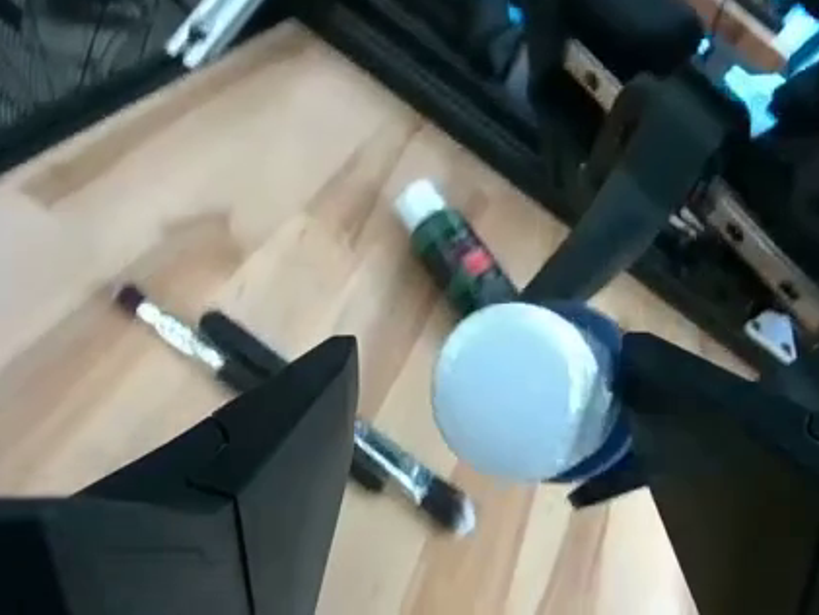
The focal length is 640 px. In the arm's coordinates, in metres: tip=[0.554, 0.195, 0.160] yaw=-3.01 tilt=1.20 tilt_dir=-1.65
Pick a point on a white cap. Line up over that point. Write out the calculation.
White cap: pixel (518, 394)
Going straight down, the gripper lands at: (508, 369)
Offset right in the image ≈ -0.003 m
Offset up in the image ≈ -0.011 m
Image right, in the arm's axes = (cos(yaw), sin(yaw)) = (cos(-3.01), sin(-3.01)) = (-0.991, -0.131)
Image up, in the arm's axes = (-sin(yaw), cos(yaw)) = (0.131, -0.991)
Move = offset right × image right + offset up × image up = -0.003 × (-0.991, -0.131) + (-0.011) × (0.131, -0.991) = (0.002, 0.011) m
Goal = tip + move = (0.554, 0.195) + (0.002, 0.011) = (0.556, 0.206) m
Length of the move = √(0.002² + 0.011²) = 0.011 m
Lined up before the move (within 0.02 m)? 0.011 < 0.02, so yes
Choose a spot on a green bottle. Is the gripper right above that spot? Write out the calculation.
Green bottle: pixel (454, 253)
Going straight down, the gripper lands at: (508, 369)
Offset right in the image ≈ 0.062 m (measured in the arm's xy plane; from this camera angle, the point appears left of the landing spot)
Offset up in the image ≈ 0.179 m
Image right, in the arm's axes = (cos(yaw), sin(yaw)) = (cos(-3.01), sin(-3.01)) = (-0.991, -0.131)
Image up, in the arm's axes = (-sin(yaw), cos(yaw)) = (0.131, -0.991)
Move = offset right × image right + offset up × image up = 0.062 × (-0.991, -0.131) + 0.179 × (0.131, -0.991) = (-0.038, -0.186) m
Goal = tip + move = (0.554, 0.195) + (-0.038, -0.186) = (0.516, 0.009) m
Length of the move = √((-0.038)² + (-0.186)²) = 0.190 m
Lined up (within 0.02 m)? 0.190 ≥ 0.02, so no
